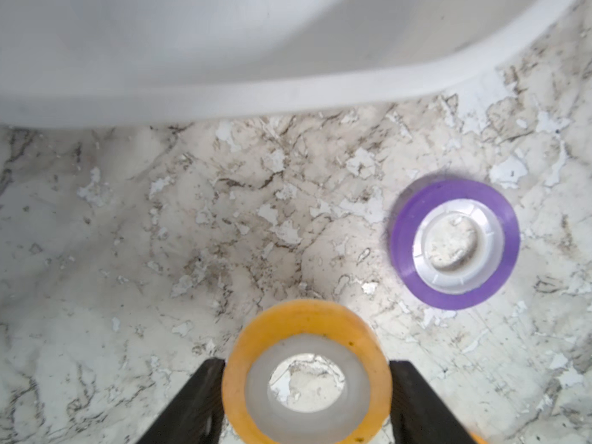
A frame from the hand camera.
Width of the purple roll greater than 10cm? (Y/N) N
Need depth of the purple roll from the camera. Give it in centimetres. Looks like 11.8cm.
